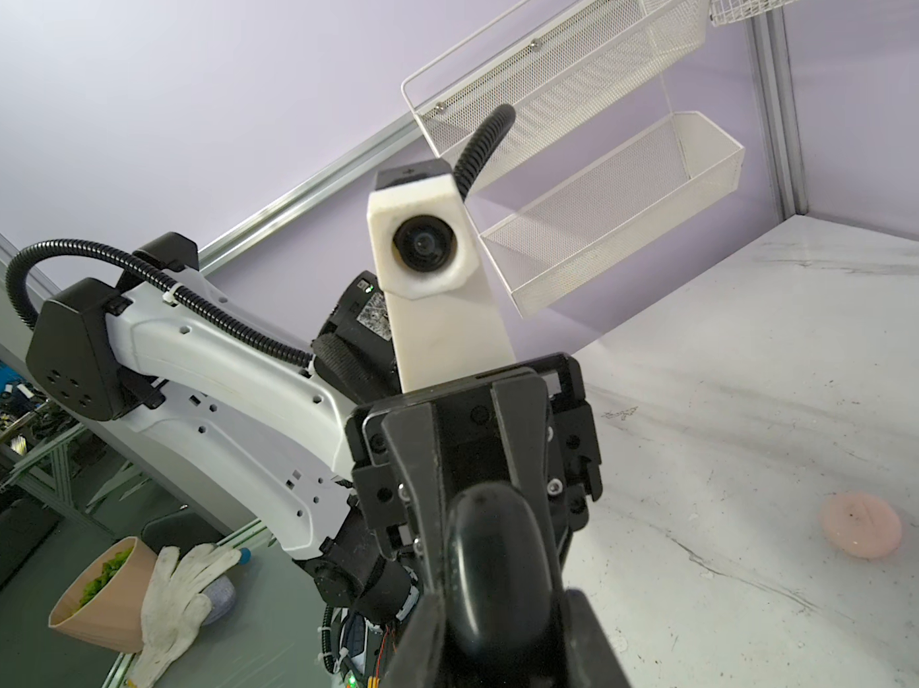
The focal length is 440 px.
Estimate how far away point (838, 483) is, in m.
0.39
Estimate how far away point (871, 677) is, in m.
0.29
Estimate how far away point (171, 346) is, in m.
0.30
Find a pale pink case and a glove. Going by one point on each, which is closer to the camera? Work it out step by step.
Pale pink case: pixel (859, 526), depth ≈ 35.1 cm
Glove: pixel (176, 608), depth ≈ 66.1 cm
Depths: 35.1 < 66.1
Closer: pale pink case
